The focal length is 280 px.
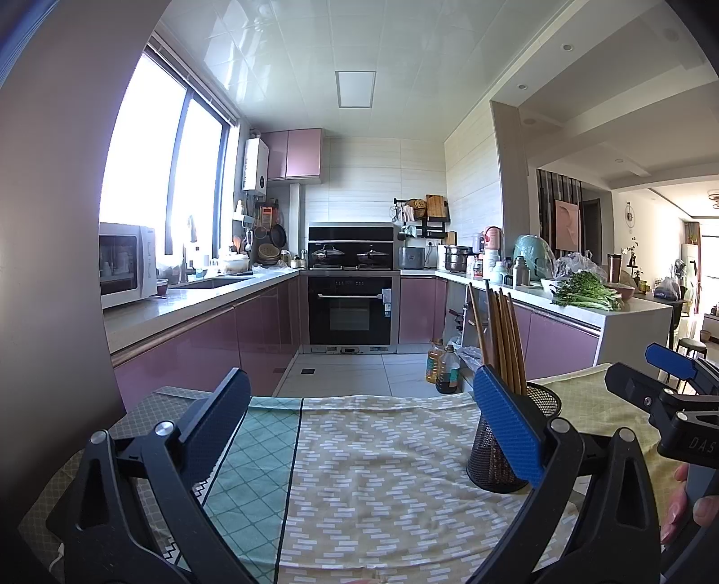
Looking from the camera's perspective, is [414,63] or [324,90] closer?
[414,63]

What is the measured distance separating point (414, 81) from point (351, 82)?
1.561 ft

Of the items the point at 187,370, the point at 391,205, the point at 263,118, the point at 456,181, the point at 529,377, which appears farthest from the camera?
the point at 391,205

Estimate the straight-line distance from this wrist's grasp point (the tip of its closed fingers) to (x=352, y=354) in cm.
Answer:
244.1

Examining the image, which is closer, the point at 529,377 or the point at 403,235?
the point at 529,377

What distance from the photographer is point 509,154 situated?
1.670 meters

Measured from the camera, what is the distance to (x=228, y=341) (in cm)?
99.3

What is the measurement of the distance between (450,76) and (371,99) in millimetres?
726

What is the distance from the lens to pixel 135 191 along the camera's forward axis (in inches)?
40.84

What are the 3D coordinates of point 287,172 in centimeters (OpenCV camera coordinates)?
(-75.3, -119.2, 254.4)

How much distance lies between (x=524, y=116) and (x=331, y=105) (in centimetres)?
185.4

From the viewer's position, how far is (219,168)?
203.7 centimetres

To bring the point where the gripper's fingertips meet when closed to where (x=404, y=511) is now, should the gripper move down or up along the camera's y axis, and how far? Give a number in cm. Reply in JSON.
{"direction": "down", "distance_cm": 17.0}

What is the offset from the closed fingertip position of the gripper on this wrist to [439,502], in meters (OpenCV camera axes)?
(0.075, 0.169, 0.071)

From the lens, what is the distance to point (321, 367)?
2216mm

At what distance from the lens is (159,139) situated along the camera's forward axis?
3.755 feet

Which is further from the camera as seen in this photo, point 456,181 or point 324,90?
point 456,181

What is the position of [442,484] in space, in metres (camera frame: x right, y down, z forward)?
(0.083, 0.200, 0.224)

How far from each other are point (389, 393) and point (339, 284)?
106.6 centimetres

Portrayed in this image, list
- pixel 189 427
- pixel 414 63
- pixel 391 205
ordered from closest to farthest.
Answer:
pixel 189 427 < pixel 414 63 < pixel 391 205

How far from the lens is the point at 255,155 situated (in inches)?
86.46

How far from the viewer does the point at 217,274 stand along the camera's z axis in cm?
184.1

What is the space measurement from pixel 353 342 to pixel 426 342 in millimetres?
689

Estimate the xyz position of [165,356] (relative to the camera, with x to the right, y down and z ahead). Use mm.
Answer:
(-507, 169, 568)

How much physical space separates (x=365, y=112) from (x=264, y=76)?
3.388ft

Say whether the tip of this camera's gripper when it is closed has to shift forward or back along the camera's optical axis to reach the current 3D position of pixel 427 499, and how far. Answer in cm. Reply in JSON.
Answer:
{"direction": "forward", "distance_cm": 7.6}

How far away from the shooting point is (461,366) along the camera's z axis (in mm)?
1778
